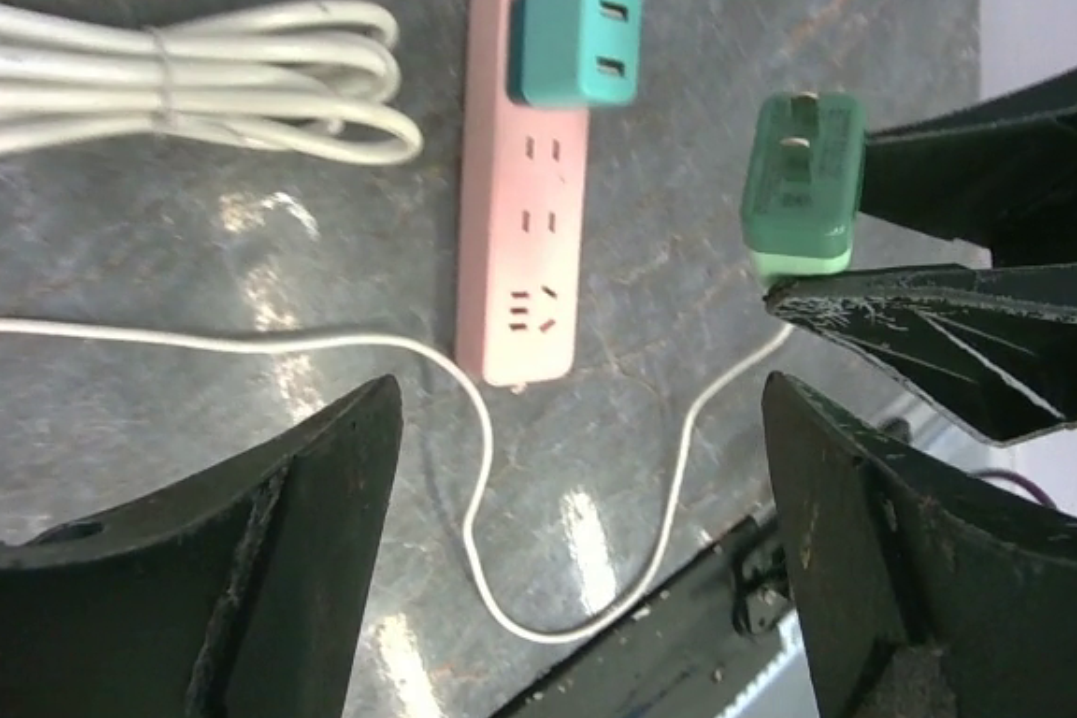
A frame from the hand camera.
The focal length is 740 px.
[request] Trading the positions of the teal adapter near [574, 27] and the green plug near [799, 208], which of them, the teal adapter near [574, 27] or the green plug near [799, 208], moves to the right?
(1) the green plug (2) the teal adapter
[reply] 2
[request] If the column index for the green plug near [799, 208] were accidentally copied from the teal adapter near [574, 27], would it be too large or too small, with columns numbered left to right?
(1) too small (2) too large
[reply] 1
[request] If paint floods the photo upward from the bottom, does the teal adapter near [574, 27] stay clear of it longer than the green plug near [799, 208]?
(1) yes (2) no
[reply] 1
